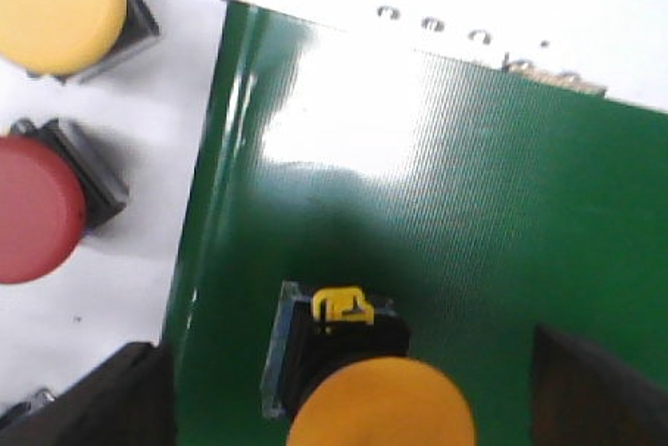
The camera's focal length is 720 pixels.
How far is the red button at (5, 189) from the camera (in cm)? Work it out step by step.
True size ≈ 3.8 cm
Edge pixels: (5, 137), (5, 283)
Size in pixels = 283 - 137 = 146 px
Depth = focal length · true size / size in pixels = 720 · 3.8 / 146 = 18.7 cm
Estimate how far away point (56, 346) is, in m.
0.268
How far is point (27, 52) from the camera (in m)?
0.184
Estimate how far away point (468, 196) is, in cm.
21.2
